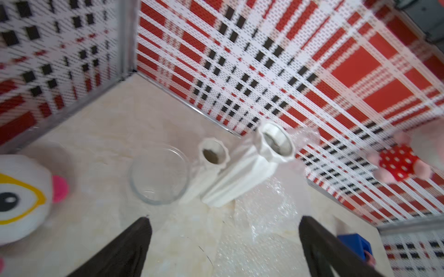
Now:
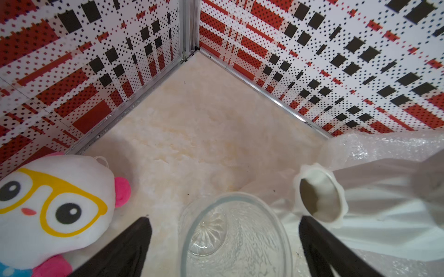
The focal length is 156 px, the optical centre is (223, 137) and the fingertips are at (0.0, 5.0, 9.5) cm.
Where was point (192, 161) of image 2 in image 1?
[131, 161]
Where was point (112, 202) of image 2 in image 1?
[50, 195]
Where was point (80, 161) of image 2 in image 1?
[14, 158]
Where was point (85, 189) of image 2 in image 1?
[23, 180]
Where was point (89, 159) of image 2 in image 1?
[24, 158]
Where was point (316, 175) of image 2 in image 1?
[215, 145]
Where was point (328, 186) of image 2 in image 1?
[221, 150]
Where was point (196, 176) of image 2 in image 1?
[136, 173]
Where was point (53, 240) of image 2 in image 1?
out of view
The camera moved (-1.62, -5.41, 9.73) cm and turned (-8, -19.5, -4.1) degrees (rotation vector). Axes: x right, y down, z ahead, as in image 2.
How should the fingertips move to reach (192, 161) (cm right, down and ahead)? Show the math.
In image 1: (131, 161)
Lens distortion: small
Corrected for the turn = (131, 161) rotated by (8, 19.5, 4.1) degrees = (193, 133)
Shift in y = 133 - 161 = -28 px
Pixels from centre = 133 - 137 = -4 px
Depth = (focal length * move down - pixels from centre * move ahead) / shift = (156 * (-5.41) - (-4) * 9.73) / (-28) = (-843.96 - (-38.92)) / (-28) = -805.04 / (-28) = 28.8 cm
Right of the camera ≈ -5.9 cm
Down from the camera ≈ 4.2 cm
Offset = (right, down, depth) - fingertips = (-5.9, 4.2, 28.8) - (0.0, 5.0, 9.5) = (-5.9, -0.8, 19.3) cm
Between the fingers? no
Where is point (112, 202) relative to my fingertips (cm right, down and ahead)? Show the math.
In image 1: (50, 195)
Lens distortion: small
Corrected for the turn = (50, 195) rotated by (8, 19.5, 4.1) degrees = (140, 153)
Shift in y = 153 - 202 = -49 px
Pixels from centre = 153 - 137 = 16 px
Depth = (focal length * move down - pixels from centre * move ahead) / shift = (156 * (-5.41) - 16 * 9.73) / (-49) = (-843.96 - 155.68) / (-49) = -999.64 / (-49) = 20.4 cm
Right of the camera ≈ -14.7 cm
Down from the camera ≈ 8.0 cm
Offset = (right, down, depth) - fingertips = (-14.7, 8.0, 20.4) - (0.0, 5.0, 9.5) = (-14.7, 3.0, 10.9) cm
Between the fingers? no
